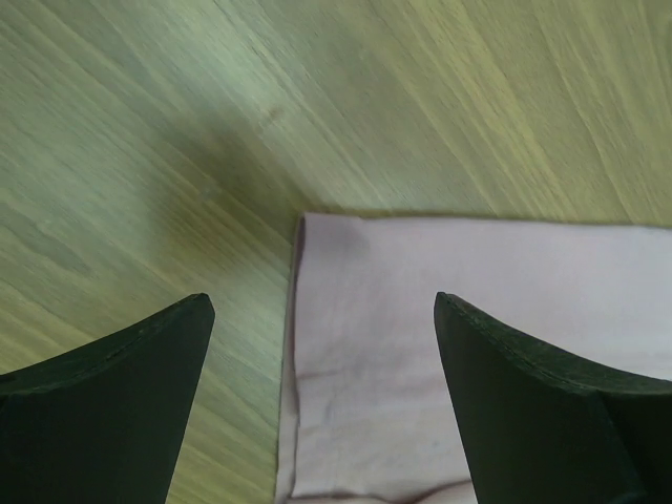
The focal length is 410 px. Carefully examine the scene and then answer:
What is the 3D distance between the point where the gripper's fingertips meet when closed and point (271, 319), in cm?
5.7

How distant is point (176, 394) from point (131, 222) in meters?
0.084

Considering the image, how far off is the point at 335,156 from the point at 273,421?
139mm

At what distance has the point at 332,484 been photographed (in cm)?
23.8

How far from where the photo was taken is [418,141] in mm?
192

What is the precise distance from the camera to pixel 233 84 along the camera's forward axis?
165 mm

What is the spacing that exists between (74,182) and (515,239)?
0.210m

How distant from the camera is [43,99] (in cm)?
15.0

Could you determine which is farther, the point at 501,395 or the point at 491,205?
the point at 491,205

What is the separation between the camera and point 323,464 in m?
0.232

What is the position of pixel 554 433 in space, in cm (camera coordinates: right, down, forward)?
(3.7, 3.0, 7.0)

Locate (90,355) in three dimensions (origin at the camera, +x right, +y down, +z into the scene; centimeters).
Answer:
(-5.5, 2.1, 8.9)

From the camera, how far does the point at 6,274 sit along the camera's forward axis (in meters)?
0.163

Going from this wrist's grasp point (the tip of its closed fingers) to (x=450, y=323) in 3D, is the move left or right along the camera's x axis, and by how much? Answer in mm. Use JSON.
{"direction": "right", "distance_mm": 42}

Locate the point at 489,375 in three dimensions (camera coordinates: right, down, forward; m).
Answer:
(0.037, 0.028, 0.099)

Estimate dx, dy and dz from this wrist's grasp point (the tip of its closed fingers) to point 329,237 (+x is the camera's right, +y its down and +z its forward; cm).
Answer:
(0.1, -2.6, 4.4)

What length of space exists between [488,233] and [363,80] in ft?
0.333

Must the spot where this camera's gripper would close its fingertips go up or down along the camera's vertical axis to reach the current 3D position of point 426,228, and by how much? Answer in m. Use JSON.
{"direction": "up", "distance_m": 0.031}

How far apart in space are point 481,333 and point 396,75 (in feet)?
0.413

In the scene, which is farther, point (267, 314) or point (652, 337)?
point (652, 337)

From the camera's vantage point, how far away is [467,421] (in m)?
0.117

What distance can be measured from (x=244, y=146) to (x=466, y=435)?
13.6 cm

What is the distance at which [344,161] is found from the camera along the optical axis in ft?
0.608

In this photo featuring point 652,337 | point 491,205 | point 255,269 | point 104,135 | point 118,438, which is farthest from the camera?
point 652,337

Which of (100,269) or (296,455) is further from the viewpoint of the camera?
(296,455)

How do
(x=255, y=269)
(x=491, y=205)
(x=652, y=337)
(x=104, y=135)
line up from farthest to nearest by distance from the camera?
(x=652, y=337)
(x=491, y=205)
(x=255, y=269)
(x=104, y=135)

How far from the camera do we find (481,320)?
0.112 metres
